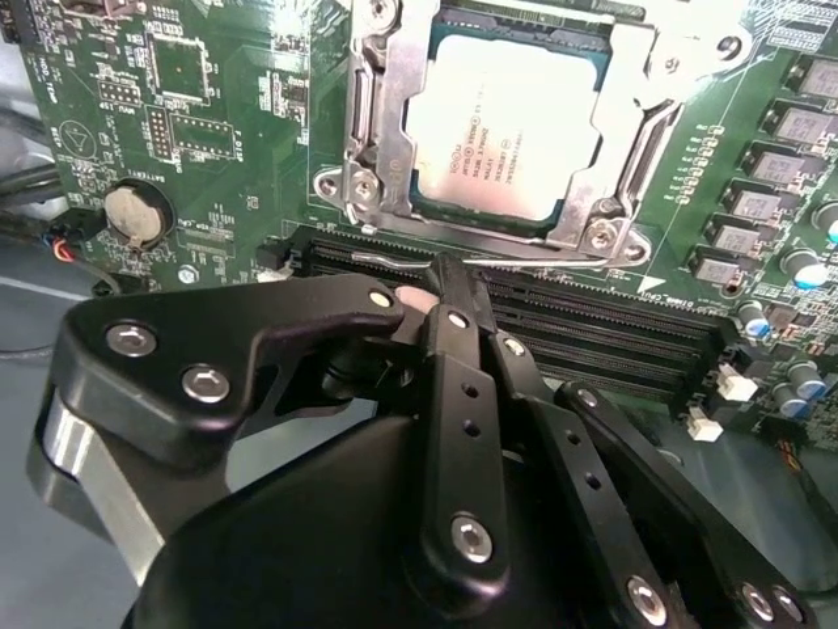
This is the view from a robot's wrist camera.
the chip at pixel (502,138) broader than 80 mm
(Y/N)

N

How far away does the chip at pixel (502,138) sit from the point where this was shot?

It's 135 mm away.

